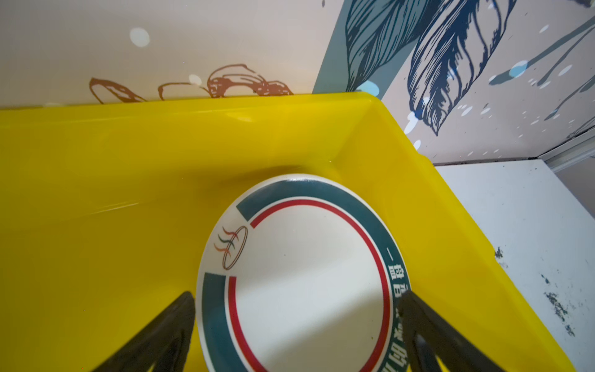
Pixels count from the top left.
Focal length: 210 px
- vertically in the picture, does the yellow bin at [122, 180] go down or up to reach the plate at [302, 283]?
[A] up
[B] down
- [B]
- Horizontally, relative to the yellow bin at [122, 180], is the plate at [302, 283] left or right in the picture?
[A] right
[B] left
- [A]
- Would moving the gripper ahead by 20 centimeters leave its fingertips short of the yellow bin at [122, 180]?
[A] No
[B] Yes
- [A]
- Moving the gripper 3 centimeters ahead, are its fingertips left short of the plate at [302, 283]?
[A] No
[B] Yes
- [B]
